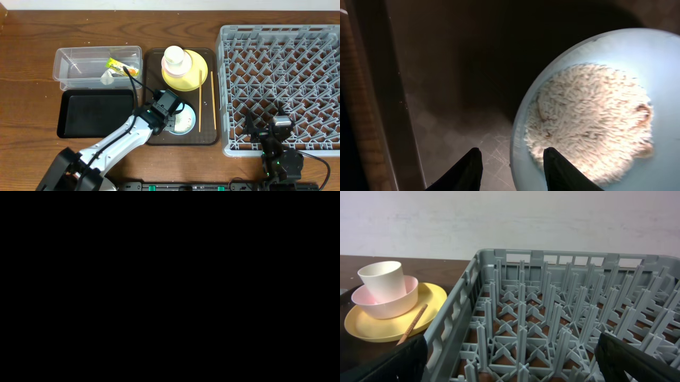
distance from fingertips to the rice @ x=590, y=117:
68 mm.
